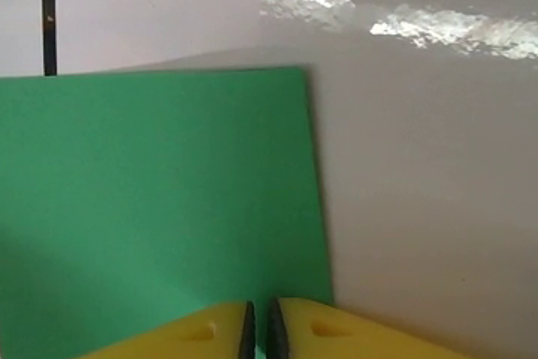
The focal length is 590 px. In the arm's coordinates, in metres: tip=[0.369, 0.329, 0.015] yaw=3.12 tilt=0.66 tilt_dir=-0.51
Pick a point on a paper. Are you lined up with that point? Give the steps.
Paper: at (133, 196)
Spot straight below the gripper: (271, 325)
Error right in the picture ≈ -0.029 m
Error up in the picture ≈ 0.017 m
Picture right, in the arm's axes = (cos(yaw), sin(yaw)) = (cos(3.12), sin(3.12)) = (-1.000, 0.022)
Picture up, in the arm's axes = (-sin(yaw), cos(yaw)) = (-0.022, -1.000)
Move = error right × picture right + error up × picture up = -0.029 × (-1.000, 0.022) + 0.017 × (-0.022, -1.000) = (0.029, -0.018) m
Target = tip + move = (0.369, 0.329) + (0.029, -0.018) = (0.398, 0.311) m
Distance to move = √(0.029² + (-0.018)²) = 0.034 m
Lined up (within 0.02 m)? 0.034 ≥ 0.02, so no
